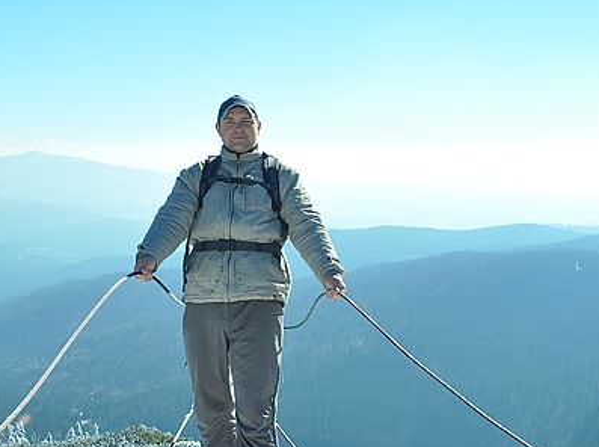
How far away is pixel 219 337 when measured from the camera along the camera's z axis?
7514 millimetres

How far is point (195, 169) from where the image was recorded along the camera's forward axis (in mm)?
7546

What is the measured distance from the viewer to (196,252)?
748 cm

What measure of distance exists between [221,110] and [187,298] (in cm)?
217

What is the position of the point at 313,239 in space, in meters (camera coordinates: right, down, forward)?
(0.12, 0.20, 7.42)

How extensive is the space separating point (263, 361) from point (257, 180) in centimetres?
206

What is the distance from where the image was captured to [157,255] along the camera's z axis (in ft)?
23.9

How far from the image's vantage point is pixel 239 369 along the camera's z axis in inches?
294

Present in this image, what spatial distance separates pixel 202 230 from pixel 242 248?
498mm

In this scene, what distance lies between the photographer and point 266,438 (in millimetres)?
7791

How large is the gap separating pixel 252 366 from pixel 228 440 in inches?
51.7

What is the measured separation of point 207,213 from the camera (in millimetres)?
7391

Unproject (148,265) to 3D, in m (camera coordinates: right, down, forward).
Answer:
(-1.73, 0.49, 7.30)

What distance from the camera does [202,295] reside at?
290 inches

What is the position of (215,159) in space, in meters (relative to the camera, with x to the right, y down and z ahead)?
(-1.01, -0.71, 7.60)

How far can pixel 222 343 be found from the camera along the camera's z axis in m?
7.54
